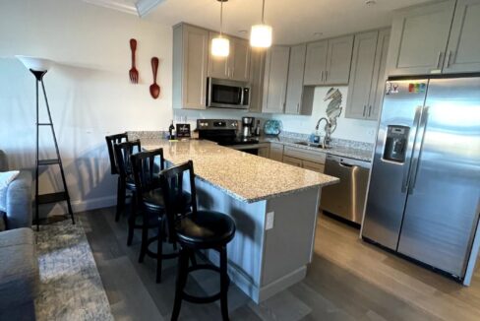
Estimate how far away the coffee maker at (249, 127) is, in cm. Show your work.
Endpoints: (248, 116), (248, 137)
Actual size ~ 37.1 cm
Apparent size = 137 - 116 = 21 px
Focal length ~ 260 px
Depth = focal length * actual size / apparent size = 260 * 37.1 / 21 = 459.3 cm
